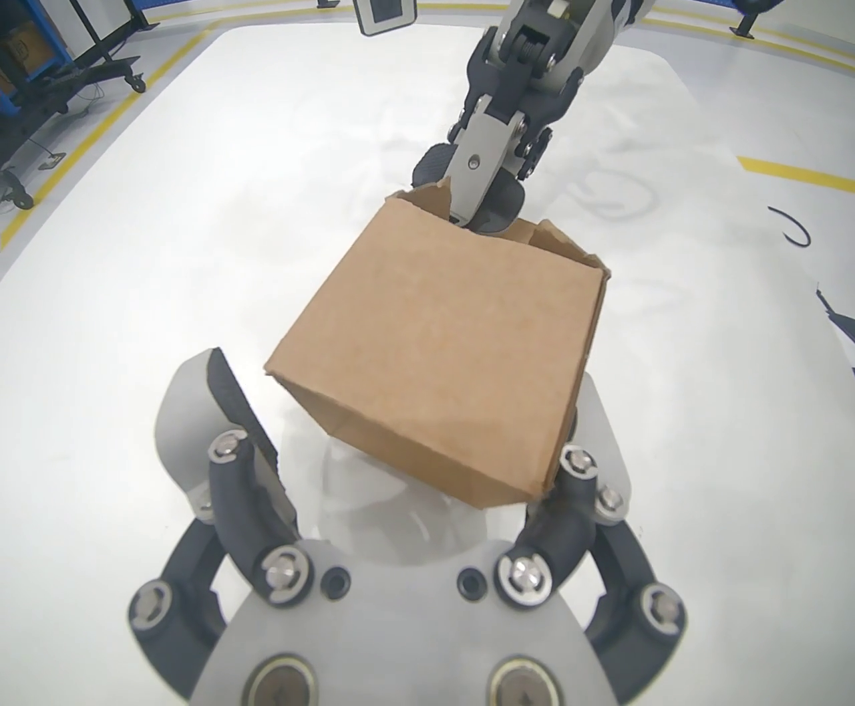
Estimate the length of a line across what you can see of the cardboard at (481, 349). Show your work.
Actual span ≈ 8.5 cm
Endpoints: (330, 274), (576, 397)
Span in pixels = sqrt((576 - 330)^2 + (397 - 274)^2) = 275 px
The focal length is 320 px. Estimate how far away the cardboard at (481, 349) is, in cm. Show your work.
Depth = focal length * actual span / span in pixels = 320 * 8.5 / 275 = 9.9 cm
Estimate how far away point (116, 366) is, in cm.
18.2
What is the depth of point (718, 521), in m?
0.144
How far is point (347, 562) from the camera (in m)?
0.062
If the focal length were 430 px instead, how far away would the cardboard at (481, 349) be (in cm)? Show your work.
Depth = focal length * actual span / span in pixels = 430 * 8.5 / 275 = 13.3 cm
